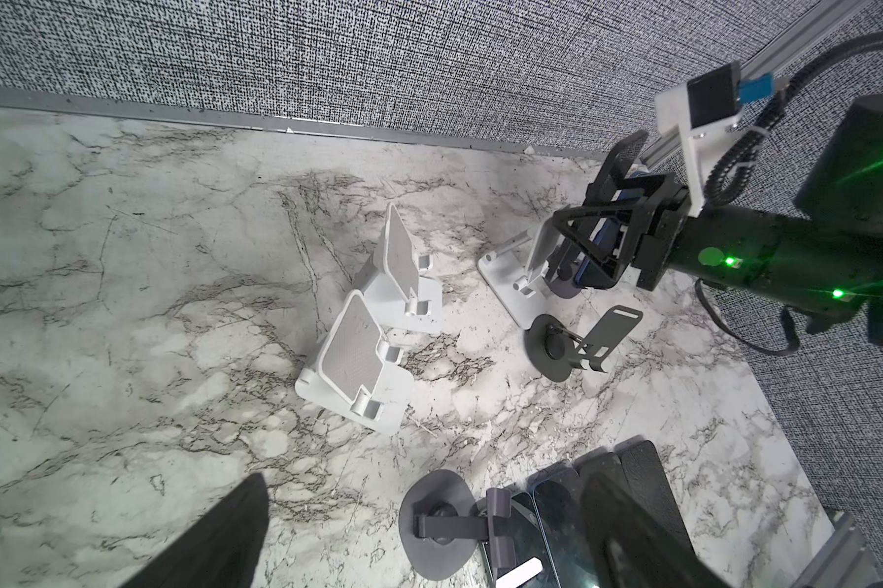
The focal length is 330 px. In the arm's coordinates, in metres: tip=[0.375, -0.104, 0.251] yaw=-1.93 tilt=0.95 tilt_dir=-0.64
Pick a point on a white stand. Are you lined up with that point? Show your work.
White stand: pixel (497, 279)
Going straight down, the gripper lands at: (322, 476)
Offset right in the picture ≈ 0.203 m
Offset up in the picture ≈ 0.224 m
Picture right, in the arm's axes = (cos(yaw), sin(yaw)) = (cos(-1.93), sin(-1.93)) = (-0.352, -0.936)
Picture up, in the arm's axes = (-sin(yaw), cos(yaw)) = (0.936, -0.352)
Move = offset right * picture right + offset up * picture up = 0.203 * (-0.352, -0.936) + 0.224 * (0.936, -0.352) = (0.138, -0.269) m
New position = tip + move = (0.375, -0.104) + (0.138, -0.269) = (0.513, -0.373) m
Length of the move = sqrt(0.138^2 + (-0.269)^2) = 0.302 m
Lined up (within 0.02 m)? 0.302 >= 0.02, so no
